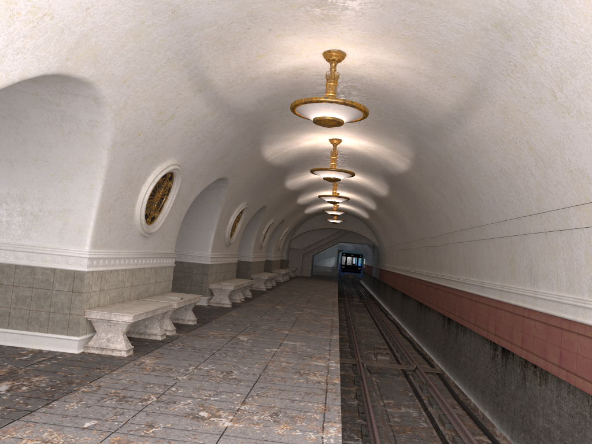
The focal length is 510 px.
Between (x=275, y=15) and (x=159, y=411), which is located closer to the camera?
(x=159, y=411)

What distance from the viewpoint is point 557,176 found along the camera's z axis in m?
5.53

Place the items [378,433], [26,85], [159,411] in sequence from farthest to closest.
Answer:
[378,433], [26,85], [159,411]

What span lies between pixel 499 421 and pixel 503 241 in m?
2.79

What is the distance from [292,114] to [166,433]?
6.46 metres

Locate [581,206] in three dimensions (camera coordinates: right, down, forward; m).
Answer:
(2.92, -0.16, 5.24)

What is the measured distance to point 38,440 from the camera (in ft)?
11.4

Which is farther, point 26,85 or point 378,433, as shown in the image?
point 378,433

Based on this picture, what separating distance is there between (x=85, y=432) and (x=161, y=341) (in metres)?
3.61

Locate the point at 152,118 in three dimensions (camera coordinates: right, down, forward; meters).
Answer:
(-1.76, -1.28, 6.32)

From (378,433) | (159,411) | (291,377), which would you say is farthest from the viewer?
(378,433)

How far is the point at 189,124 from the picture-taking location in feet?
23.9

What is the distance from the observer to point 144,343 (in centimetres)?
700

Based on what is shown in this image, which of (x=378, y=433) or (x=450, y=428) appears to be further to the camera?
(x=450, y=428)

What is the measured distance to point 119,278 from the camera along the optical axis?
7111mm

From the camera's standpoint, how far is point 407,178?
12.2m

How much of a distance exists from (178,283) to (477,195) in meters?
7.11

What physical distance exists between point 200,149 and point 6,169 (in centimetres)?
299

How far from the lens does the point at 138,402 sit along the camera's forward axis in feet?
14.7

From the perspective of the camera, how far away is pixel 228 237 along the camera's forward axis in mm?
13433

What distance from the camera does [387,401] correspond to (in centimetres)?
944

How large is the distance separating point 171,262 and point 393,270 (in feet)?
51.0

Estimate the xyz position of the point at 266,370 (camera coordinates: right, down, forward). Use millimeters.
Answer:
(-355, 1767, 6111)
